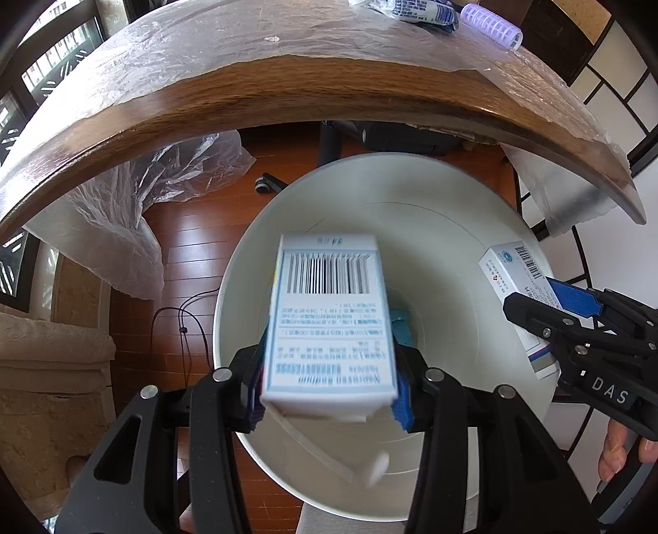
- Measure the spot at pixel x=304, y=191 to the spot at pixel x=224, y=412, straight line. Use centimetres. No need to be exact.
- Somewhere around 15cm.
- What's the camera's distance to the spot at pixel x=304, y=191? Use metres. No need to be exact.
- Roughly 0.17m from the viewpoint.
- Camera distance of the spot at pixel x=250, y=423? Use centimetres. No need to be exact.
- Roughly 6cm.
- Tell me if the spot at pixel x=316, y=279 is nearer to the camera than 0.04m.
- no
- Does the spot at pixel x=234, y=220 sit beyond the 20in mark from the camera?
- yes
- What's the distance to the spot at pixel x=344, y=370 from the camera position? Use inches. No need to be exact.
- Depth: 3in.
